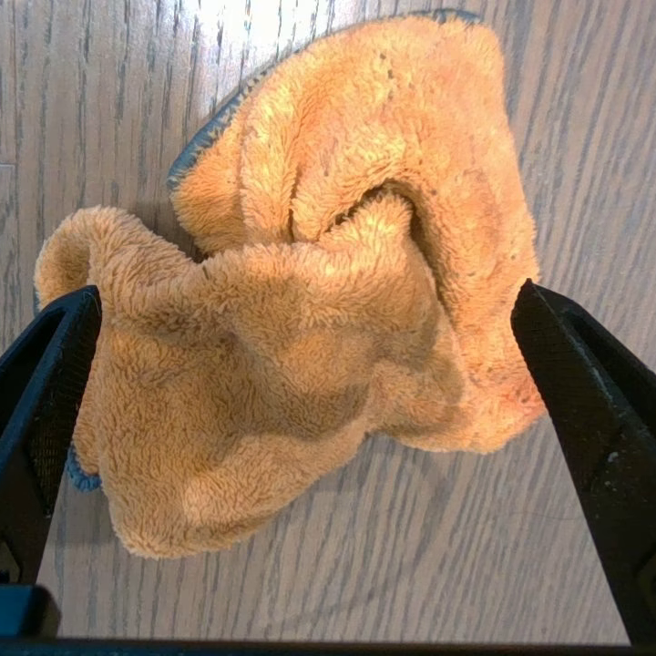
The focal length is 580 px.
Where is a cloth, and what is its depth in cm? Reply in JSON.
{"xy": [306, 364], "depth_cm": 16.8}
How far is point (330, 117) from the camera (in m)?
0.168
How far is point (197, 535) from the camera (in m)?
0.197
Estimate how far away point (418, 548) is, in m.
0.253
